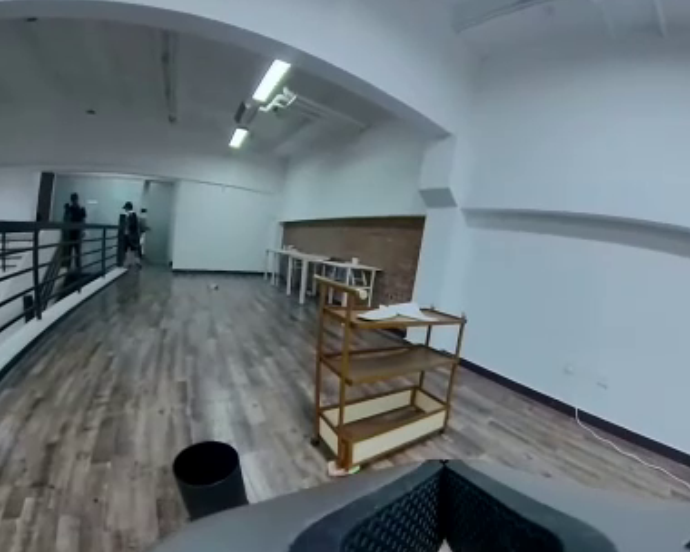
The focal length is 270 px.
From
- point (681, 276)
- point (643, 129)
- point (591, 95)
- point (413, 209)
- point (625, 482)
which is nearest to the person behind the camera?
point (625, 482)

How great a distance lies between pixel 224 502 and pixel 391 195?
3.290m

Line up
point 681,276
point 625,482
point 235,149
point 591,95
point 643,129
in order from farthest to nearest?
point 235,149, point 591,95, point 643,129, point 681,276, point 625,482

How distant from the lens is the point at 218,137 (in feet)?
19.455

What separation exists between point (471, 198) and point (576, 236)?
979mm

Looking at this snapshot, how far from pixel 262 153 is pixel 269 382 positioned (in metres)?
5.827

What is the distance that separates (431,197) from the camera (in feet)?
8.357

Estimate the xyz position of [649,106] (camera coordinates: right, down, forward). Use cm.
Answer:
(183.2, -130.4, 101.5)

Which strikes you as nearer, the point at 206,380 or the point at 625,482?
the point at 625,482

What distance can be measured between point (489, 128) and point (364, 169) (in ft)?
6.768

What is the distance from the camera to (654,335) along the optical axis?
3.235 ft

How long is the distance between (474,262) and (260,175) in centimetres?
554.7

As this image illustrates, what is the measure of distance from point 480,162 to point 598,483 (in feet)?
8.400

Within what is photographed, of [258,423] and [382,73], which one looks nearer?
[258,423]

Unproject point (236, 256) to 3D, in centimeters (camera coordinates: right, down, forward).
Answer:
(-241.5, -45.5, 645.1)

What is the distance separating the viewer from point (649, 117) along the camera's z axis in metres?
1.022

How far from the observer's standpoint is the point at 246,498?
0.800 m

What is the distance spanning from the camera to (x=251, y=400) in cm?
162.1

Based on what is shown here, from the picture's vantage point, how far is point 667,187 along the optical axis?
3.060 ft

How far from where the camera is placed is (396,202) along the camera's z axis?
328.2cm

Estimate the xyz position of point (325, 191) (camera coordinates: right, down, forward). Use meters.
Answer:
(-0.362, -1.463, 4.981)

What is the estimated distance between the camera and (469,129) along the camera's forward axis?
232.8cm

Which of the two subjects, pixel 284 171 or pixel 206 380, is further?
pixel 284 171
